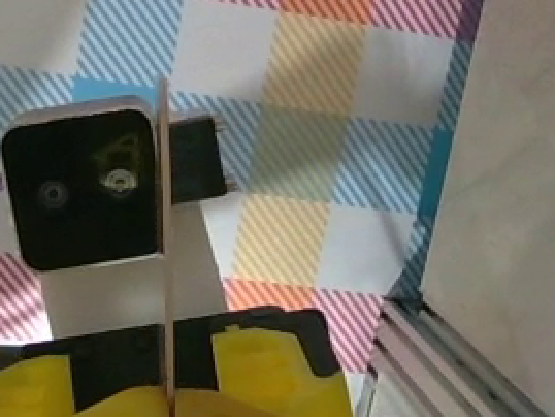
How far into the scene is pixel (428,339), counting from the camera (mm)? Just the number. 752
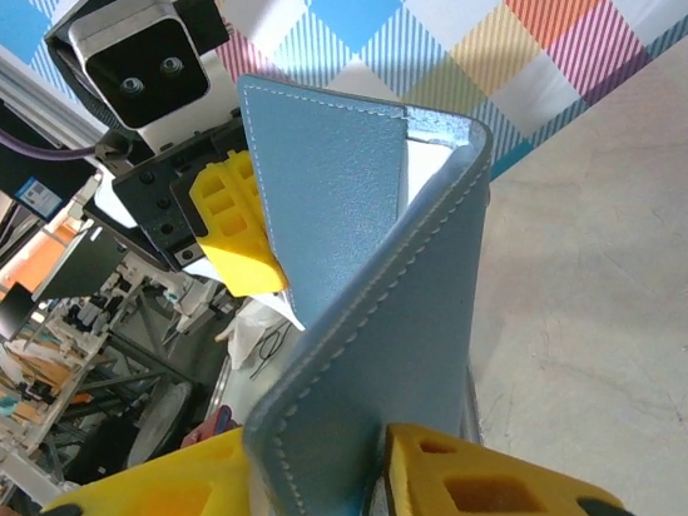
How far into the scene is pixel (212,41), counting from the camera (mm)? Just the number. 208
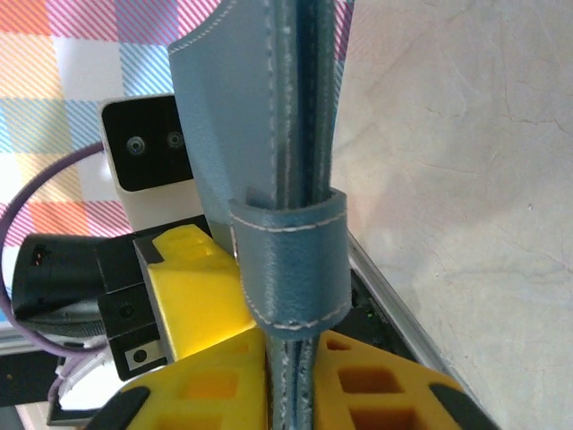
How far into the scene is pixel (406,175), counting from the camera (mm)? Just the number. 398
